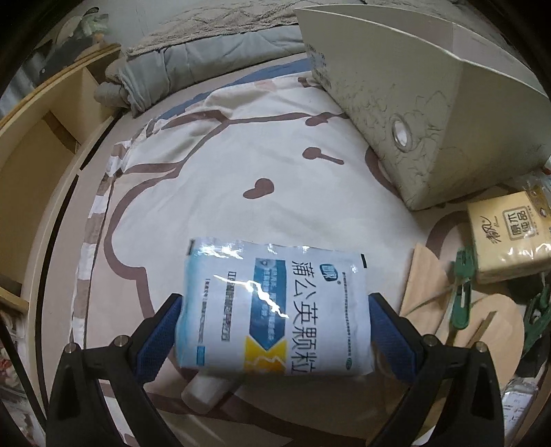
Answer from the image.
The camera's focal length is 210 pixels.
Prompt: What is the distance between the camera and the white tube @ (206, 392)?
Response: ~93 millimeters

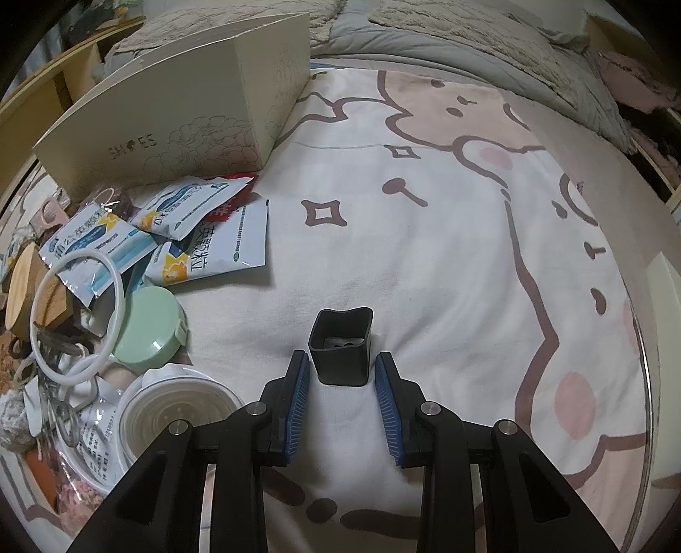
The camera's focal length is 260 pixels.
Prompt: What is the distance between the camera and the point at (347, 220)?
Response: ~161 millimeters

